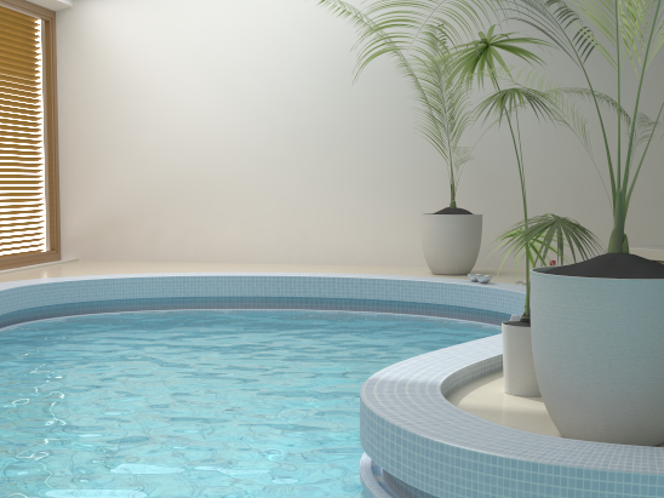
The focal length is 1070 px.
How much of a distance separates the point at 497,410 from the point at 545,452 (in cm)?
105

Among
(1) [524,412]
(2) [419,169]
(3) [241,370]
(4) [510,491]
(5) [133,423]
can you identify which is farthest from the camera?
(2) [419,169]

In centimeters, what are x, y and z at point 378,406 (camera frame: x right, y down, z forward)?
(19, 64, 431)

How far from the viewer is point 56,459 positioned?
4746 mm

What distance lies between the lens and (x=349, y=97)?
494 inches

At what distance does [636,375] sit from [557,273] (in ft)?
1.68

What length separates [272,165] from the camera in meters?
12.8

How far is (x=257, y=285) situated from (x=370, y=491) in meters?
6.18

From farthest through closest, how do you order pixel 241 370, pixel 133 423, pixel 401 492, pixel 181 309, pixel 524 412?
pixel 181 309 > pixel 241 370 > pixel 133 423 > pixel 524 412 > pixel 401 492

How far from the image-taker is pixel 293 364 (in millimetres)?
7301

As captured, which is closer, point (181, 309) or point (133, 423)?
point (133, 423)

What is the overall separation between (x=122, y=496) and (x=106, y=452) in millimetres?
715

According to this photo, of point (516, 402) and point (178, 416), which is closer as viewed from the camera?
point (516, 402)

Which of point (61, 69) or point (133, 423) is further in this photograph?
point (61, 69)

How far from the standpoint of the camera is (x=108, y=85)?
13.0 m

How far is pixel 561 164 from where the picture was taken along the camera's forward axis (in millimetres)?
12207

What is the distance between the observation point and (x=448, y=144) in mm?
11274

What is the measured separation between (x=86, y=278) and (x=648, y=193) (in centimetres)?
625

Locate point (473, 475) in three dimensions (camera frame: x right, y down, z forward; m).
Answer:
(0.48, 0.77, 3.63)

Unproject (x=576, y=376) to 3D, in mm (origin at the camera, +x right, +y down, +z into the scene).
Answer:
(887, 463, 3893)

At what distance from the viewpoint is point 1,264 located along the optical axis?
11.7 metres

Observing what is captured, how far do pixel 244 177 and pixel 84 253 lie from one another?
223 centimetres

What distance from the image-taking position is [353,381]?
263 inches
